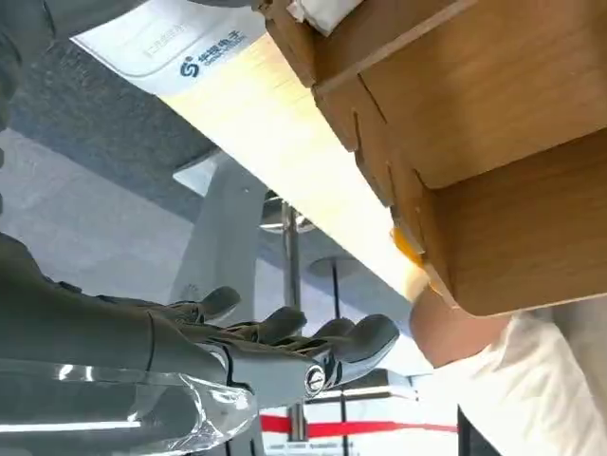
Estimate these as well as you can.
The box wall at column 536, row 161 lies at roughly 0.18 m from the camera.
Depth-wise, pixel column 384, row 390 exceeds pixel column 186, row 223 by 2.64 m.
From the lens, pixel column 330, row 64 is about 0.12 m away.
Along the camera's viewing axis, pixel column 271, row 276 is 2.45 m out.
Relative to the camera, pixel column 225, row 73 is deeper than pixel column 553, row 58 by 0.08 m.
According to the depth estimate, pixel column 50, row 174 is 1.50 m from the camera.
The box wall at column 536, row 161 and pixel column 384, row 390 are 4.77 m apart.
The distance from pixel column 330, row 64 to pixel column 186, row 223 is 1.84 m.
